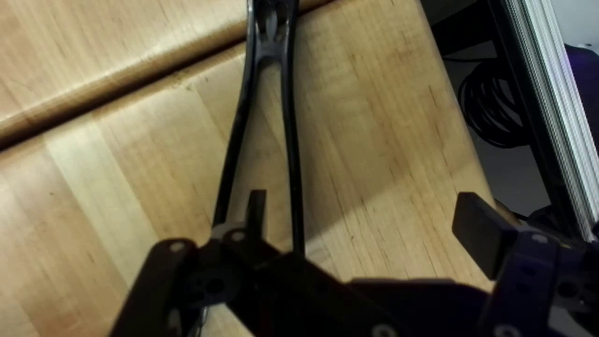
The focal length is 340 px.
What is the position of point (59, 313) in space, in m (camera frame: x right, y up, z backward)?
(-0.125, -0.076, -0.179)

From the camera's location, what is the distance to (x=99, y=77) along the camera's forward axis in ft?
0.548

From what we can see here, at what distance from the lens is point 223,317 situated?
18.8 cm

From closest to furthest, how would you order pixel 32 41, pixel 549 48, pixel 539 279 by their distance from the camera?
pixel 539 279
pixel 32 41
pixel 549 48

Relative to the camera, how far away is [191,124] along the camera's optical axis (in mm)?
174

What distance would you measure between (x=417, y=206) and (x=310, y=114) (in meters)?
0.080

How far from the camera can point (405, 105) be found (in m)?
0.186

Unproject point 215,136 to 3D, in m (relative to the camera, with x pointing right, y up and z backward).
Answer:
(-0.043, 0.017, -0.176)

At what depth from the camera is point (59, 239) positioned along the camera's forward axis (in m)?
0.175

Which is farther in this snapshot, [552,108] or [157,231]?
[552,108]

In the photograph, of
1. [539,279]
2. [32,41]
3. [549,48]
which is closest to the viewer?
[539,279]

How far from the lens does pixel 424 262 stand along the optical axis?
19.8 centimetres

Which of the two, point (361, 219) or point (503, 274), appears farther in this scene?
point (361, 219)

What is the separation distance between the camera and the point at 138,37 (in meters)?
0.166

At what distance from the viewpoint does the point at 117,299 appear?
0.181 meters

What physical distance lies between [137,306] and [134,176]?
0.106 meters

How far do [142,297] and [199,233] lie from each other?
9.7 centimetres

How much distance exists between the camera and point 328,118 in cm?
18.2

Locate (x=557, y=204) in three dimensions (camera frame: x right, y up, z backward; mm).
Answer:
(318, -44, -423)

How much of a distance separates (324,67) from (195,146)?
0.255 feet

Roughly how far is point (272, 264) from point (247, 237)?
0.93 inches

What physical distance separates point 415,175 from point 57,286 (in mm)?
198
